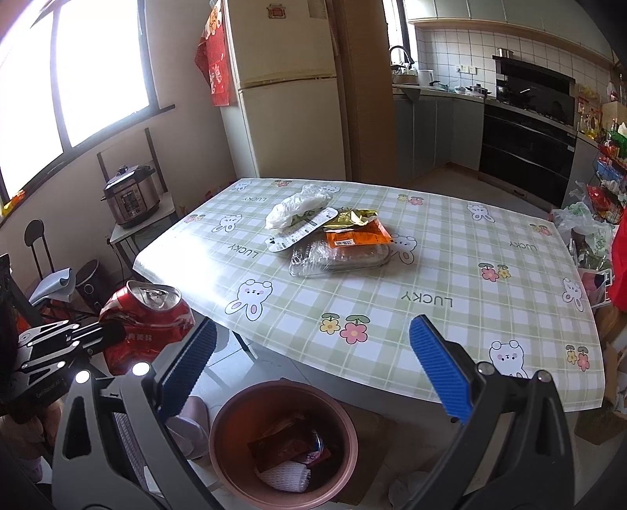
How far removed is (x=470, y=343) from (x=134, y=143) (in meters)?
1.656

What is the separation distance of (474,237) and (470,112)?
6.174ft

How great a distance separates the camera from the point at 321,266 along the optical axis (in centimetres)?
45.3

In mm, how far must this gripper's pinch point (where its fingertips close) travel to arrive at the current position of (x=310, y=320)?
260

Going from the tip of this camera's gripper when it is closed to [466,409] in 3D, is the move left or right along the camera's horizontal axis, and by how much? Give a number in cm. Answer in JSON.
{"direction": "right", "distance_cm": 4.9}

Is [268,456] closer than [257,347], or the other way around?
[268,456]

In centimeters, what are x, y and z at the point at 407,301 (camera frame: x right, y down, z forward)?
(15.7, 8.3, 38.0)

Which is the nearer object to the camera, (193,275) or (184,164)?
(193,275)

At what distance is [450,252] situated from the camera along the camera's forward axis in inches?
17.98

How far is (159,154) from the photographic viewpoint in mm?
1142

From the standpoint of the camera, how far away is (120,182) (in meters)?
0.790

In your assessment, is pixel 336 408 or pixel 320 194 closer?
pixel 336 408

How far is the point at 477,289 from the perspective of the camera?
14.48 inches

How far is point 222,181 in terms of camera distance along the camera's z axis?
4.864ft

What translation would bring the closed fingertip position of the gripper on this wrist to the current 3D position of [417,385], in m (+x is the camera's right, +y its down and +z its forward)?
(0.139, 0.144, 0.137)

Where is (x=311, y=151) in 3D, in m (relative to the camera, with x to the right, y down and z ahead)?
(-0.012, -0.459, 1.046)

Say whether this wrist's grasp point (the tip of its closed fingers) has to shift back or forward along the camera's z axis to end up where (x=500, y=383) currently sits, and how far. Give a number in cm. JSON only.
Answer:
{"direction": "back", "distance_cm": 7.5}

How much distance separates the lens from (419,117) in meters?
1.443

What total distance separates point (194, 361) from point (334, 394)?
0.762 m

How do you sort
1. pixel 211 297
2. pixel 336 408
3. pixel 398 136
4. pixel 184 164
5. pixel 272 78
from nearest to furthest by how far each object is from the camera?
1. pixel 336 408
2. pixel 211 297
3. pixel 272 78
4. pixel 184 164
5. pixel 398 136

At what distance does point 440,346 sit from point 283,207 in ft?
1.659

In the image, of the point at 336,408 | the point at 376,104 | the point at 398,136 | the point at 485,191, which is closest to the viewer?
the point at 336,408

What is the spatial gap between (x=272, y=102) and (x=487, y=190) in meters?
1.860

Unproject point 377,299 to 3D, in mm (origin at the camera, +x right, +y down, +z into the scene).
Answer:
(107, 81, 393)

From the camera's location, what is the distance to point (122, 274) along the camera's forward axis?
4.166 feet

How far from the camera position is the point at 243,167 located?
45.72 inches

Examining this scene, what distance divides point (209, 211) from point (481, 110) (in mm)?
2207
